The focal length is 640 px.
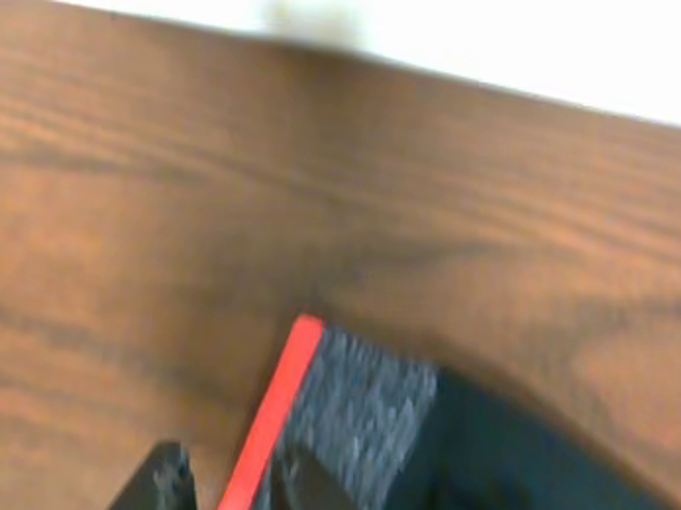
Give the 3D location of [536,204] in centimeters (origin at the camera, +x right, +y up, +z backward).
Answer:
(6.9, 1.8, -24.5)

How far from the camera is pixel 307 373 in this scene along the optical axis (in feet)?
0.641

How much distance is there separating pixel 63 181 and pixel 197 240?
53 millimetres

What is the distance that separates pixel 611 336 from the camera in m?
0.234

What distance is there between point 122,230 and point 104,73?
2.57 inches

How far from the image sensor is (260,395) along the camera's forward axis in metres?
0.205

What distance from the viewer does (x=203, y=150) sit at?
229 mm

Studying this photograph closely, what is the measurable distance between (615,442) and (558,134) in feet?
0.366

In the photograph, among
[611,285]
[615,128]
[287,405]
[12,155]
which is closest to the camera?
[287,405]

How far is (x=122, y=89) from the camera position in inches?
9.10

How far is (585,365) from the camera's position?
0.229 metres

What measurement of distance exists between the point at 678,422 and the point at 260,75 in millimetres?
187

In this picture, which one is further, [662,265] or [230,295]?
[662,265]

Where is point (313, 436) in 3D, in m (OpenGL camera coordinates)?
(-0.009, -0.054, -0.193)

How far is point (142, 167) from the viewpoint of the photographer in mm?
223

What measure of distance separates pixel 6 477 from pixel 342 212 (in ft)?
0.462

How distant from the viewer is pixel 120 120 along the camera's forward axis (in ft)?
0.744

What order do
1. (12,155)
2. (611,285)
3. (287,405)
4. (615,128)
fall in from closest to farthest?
(287,405), (12,155), (611,285), (615,128)

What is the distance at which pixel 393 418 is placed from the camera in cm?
19.6

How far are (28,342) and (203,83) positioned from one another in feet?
0.376

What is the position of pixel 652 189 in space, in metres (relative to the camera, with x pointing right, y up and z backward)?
(0.112, 0.024, -0.255)

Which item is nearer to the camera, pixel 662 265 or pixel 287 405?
pixel 287 405

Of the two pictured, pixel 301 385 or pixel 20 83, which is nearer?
pixel 301 385
